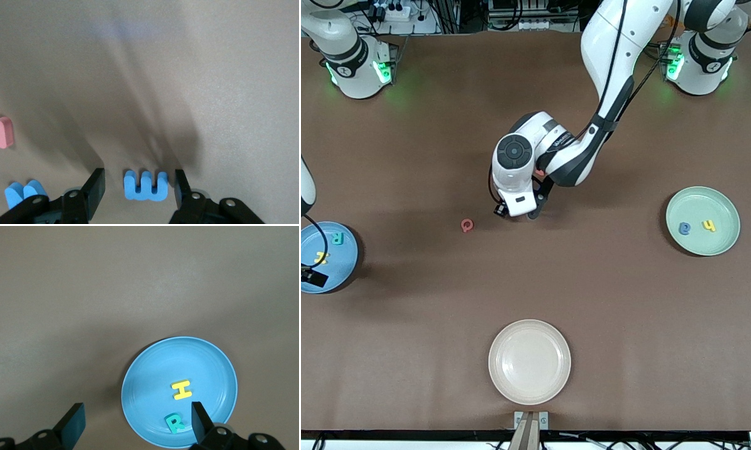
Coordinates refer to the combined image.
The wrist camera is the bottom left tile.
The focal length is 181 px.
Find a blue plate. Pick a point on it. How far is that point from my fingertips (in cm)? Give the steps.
Where the fingertips would meet: pixel (138, 404), depth ≈ 16.4 cm
Blue plate: pixel (149, 384), depth ≈ 31.2 cm
Ahead = object depth − fingertip depth = 31.2 − 16.4 = 14.8 cm
Right of the fingertips ≈ 1.0 cm
Down from the fingertips ≈ 2.0 cm
Distance = √(ahead² + right² + down²) = √(14.8² + 1.0² + 2.0²) = 15.0 cm
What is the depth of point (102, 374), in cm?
30.7
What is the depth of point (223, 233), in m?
0.30
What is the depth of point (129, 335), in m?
0.30
